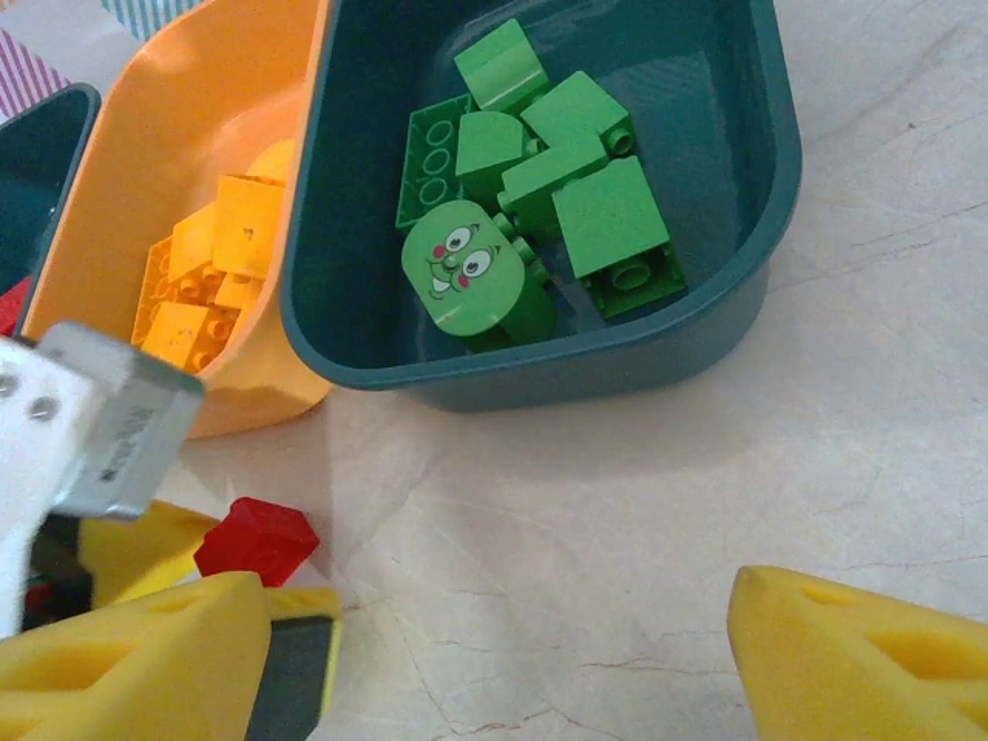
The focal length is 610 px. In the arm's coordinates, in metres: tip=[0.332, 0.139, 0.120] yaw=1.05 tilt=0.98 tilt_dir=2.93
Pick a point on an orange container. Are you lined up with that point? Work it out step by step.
Orange container: at (218, 88)
Where the gripper would land if it went straight down: (648, 632)
Gap right in the image ≈ -0.215 m
Gap up in the image ≈ 0.313 m
Image right, in the arm's axes = (cos(yaw), sin(yaw)) = (cos(1.05), sin(1.05)) = (0.498, 0.867)
Image up, in the arm's axes = (-sin(yaw), cos(yaw)) = (-0.867, 0.498)
Move = gap right × image right + gap up × image up = -0.215 × (0.498, 0.867) + 0.313 × (-0.867, 0.498) = (-0.378, -0.031) m
Goal = tip + move = (0.332, 0.139) + (-0.378, -0.031) = (-0.046, 0.108) m
Distance to move = √((-0.378)² + (-0.031)²) = 0.379 m
Lined up (within 0.02 m)? 0.379 ≥ 0.02, so no
